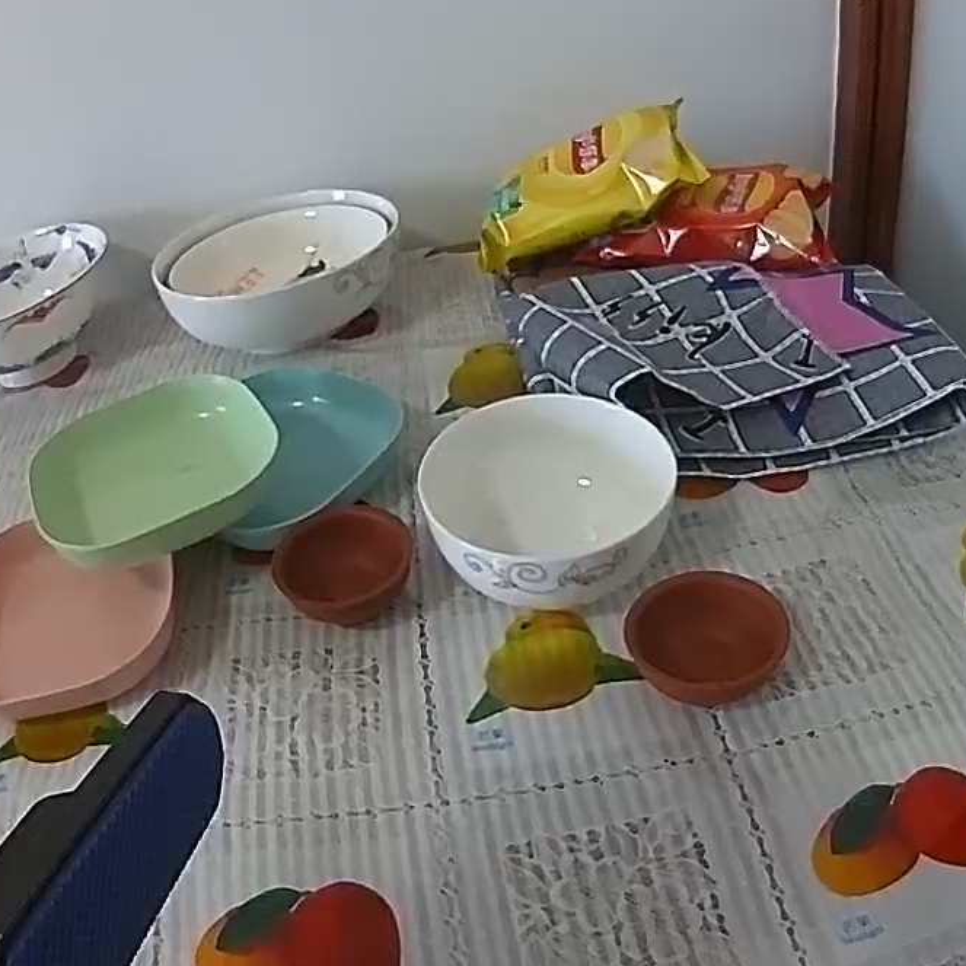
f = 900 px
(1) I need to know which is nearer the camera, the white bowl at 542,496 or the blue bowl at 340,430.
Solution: white bowl
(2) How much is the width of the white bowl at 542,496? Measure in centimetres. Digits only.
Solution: 12.1
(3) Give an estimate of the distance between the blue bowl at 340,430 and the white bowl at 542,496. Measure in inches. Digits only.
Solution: 6.2
